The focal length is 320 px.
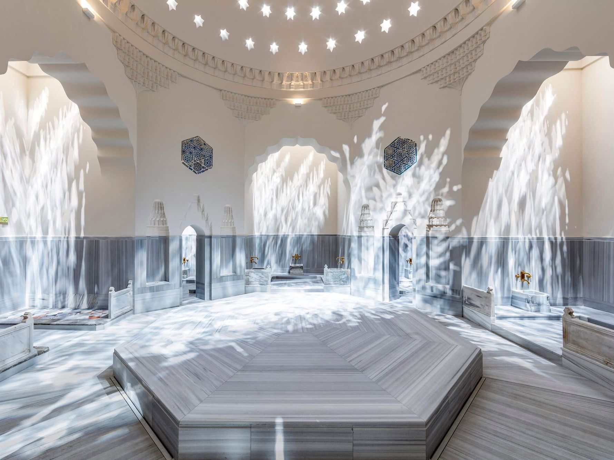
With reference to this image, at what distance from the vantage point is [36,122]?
21.4 ft

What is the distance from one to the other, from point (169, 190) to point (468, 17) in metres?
6.66

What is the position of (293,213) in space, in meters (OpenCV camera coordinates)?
(-0.48, -0.58, 11.20)

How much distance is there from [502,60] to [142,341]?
6857mm

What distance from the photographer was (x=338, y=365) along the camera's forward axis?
145 inches

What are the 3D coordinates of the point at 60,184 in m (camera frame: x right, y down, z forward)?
(-4.92, -0.92, 6.50)

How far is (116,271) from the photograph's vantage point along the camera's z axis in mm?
6395

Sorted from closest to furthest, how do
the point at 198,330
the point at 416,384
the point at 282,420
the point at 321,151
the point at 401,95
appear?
the point at 282,420 → the point at 416,384 → the point at 198,330 → the point at 401,95 → the point at 321,151

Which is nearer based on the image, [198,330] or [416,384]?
[416,384]

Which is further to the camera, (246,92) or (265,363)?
(246,92)

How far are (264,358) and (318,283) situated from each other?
19.4 ft

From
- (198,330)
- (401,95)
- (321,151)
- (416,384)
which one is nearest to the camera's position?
(416,384)

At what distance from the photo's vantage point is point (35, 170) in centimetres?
652

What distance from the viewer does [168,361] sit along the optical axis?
376cm

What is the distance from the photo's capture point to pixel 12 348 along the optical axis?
3922 millimetres

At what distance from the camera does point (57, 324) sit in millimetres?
5414

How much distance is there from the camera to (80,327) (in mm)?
5434

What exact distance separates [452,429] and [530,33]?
5.29 m

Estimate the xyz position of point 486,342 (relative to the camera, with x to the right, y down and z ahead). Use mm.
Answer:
(2791, 1747, 5051)

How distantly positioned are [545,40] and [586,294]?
4.95 m

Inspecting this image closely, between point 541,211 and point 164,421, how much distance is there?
7.37 m

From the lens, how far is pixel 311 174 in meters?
11.2

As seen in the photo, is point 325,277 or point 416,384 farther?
point 325,277
